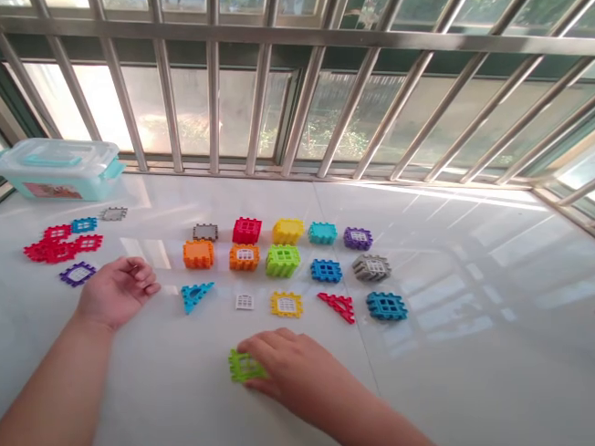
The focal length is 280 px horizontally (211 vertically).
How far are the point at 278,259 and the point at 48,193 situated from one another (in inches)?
22.27

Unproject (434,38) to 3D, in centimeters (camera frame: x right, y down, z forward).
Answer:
(23.2, -42.3, 51.9)

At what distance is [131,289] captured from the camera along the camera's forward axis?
0.428m

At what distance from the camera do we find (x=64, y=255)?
1.539 ft

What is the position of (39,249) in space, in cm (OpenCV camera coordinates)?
(-49.9, 7.2, 46.2)

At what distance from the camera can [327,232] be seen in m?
0.613

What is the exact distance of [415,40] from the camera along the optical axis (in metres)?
0.518

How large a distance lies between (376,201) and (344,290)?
0.507 metres

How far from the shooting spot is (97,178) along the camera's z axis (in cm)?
54.6

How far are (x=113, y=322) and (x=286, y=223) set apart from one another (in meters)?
0.369

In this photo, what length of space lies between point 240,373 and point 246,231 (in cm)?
28.7

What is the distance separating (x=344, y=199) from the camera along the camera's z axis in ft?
3.045

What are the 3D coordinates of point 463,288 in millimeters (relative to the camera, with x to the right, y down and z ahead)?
(601, 318, 1275)

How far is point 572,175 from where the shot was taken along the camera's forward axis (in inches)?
37.99

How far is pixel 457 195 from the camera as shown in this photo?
3.241ft

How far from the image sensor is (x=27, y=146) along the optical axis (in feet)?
1.757

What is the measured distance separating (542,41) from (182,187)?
0.840 meters

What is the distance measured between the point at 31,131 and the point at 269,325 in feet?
2.783
